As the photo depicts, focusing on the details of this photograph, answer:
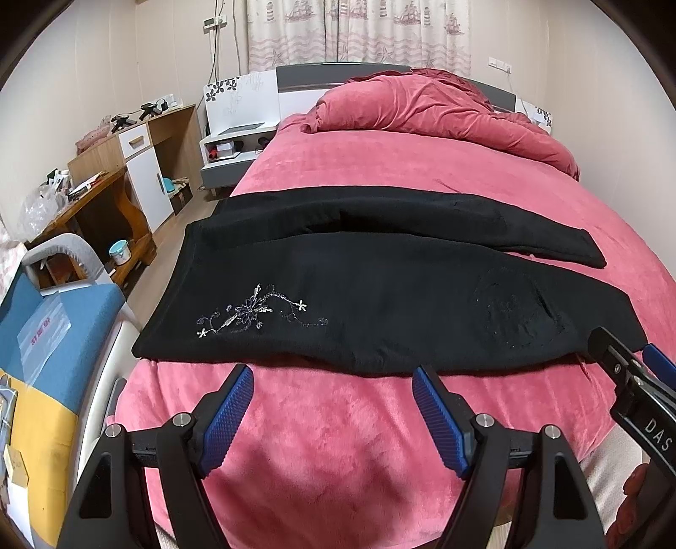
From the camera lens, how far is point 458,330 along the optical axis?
250mm

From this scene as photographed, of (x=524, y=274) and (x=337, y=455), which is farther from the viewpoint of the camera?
(x=524, y=274)

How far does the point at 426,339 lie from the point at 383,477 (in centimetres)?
13.8

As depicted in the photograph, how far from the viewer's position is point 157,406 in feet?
0.655

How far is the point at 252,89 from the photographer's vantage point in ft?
4.306

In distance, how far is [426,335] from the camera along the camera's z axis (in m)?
0.247

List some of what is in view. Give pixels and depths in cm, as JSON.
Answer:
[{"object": "pink bed", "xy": [423, 178], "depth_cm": 54.5}, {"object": "silver floral embroidery", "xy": [254, 315], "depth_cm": 26.4}]

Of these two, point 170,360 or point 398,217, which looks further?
point 398,217

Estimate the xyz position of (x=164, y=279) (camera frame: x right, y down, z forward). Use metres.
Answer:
(-0.790, -0.065, 1.032)

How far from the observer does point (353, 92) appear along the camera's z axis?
905mm

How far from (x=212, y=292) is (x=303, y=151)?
62.6cm

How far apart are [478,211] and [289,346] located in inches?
13.58

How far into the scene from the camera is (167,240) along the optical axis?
4.223 ft

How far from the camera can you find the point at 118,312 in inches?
20.98

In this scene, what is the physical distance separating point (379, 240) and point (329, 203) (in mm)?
87

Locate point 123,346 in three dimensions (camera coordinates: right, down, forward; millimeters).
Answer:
(-579, 149, 531)

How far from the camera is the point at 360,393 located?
21.6 cm

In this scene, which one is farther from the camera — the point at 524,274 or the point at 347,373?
the point at 524,274
